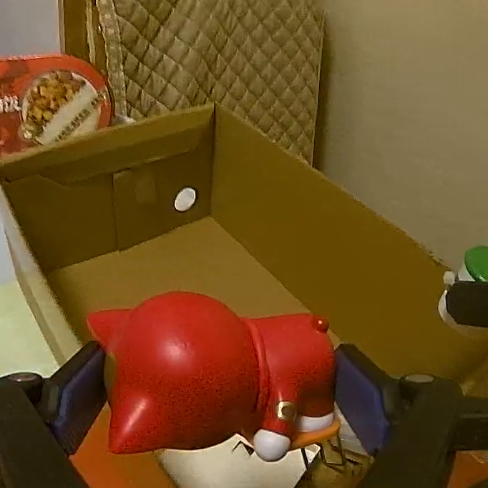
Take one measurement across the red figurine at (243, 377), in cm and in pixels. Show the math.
Physical size ≈ 6.0 cm
Edges: (105, 370), (333, 383)
Size in pixels = √((333 - 105)² + (383 - 370)²) = 228 px
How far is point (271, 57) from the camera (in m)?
0.855
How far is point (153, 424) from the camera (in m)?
0.122
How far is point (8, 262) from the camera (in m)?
0.488
